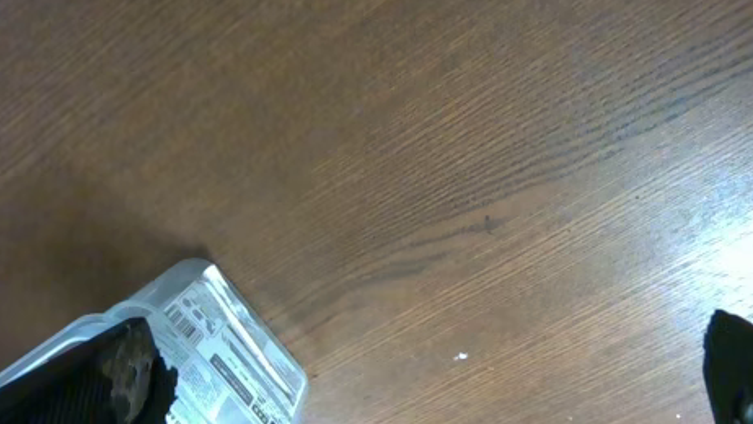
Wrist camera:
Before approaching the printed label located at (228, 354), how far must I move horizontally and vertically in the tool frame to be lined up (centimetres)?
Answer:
left 9.4 centimetres, then down 13.4 centimetres
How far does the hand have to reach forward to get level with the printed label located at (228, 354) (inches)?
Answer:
approximately 5.1 inches
